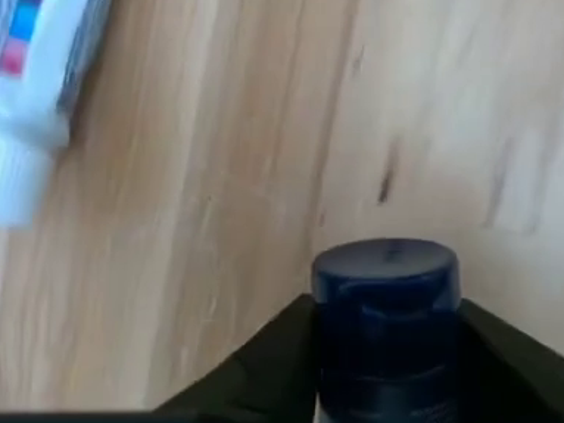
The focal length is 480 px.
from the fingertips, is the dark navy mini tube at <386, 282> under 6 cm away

Yes.

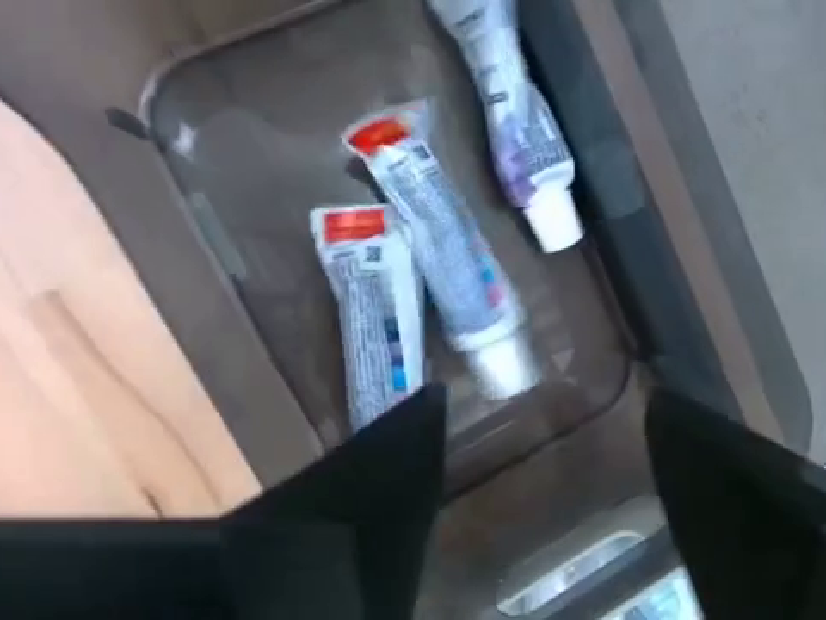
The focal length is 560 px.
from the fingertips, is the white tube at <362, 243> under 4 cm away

No.

